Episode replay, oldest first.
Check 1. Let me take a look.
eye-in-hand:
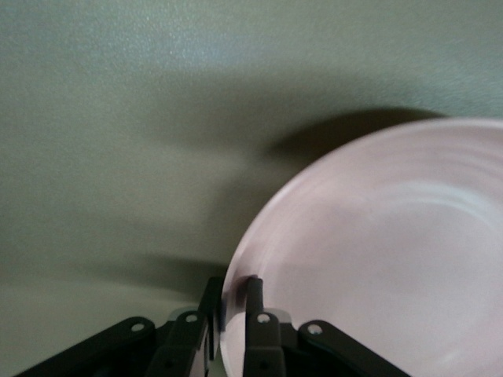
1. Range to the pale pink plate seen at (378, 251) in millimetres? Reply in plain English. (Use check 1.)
155 mm, roughly.
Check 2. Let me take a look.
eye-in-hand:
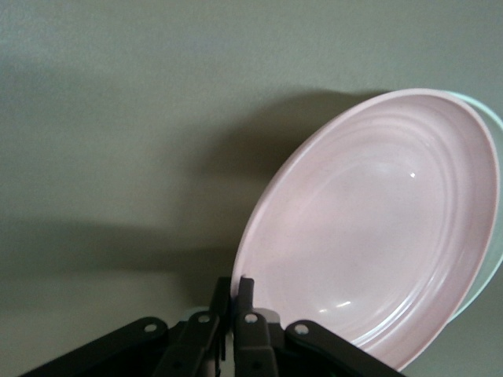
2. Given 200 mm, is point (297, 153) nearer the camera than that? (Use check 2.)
Yes
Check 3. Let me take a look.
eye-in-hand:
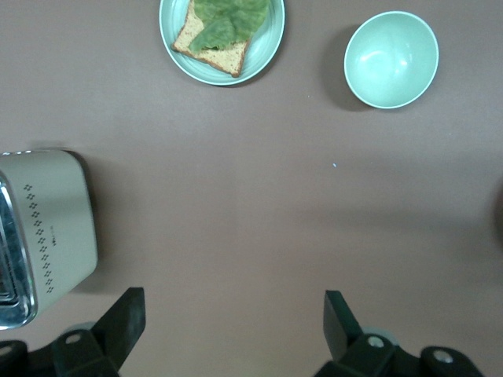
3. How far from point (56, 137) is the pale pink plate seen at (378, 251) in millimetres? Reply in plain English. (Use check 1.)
Estimated: 162 mm.
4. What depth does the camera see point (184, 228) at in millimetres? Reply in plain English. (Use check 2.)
The camera is 188 mm from point (184, 228).
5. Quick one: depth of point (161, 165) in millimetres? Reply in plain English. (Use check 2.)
174 mm.
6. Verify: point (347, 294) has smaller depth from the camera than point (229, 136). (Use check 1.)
No
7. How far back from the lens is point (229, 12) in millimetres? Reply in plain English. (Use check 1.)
Depth: 118 mm.
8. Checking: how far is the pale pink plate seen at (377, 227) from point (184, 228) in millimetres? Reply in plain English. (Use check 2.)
Just about 129 mm.
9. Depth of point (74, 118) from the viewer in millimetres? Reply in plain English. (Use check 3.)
Point (74, 118) sits about 541 mm away.
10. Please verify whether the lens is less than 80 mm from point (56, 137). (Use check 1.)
No
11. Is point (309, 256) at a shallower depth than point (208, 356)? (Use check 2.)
No
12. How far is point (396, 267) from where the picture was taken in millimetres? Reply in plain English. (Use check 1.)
About 158 mm.
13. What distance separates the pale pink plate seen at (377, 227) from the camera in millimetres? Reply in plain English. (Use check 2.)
Roughly 208 mm.
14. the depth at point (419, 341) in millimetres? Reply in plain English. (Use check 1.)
Point (419, 341) sits about 171 mm away.
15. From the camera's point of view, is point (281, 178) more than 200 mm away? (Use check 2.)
No
